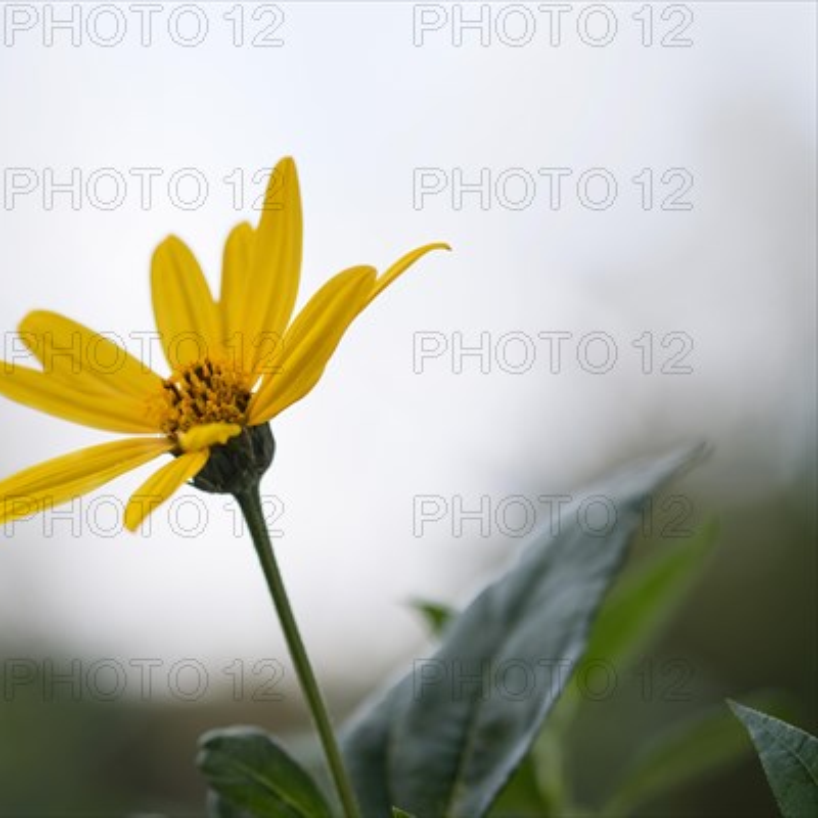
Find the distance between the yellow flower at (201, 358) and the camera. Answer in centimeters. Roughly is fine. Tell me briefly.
The range from the camera to the yellow flower at (201, 358) is 30 cm.
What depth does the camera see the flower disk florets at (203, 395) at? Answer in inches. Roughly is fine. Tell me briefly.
The camera is separated from the flower disk florets at (203, 395) by 12 in.
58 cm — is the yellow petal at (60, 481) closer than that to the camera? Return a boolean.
true
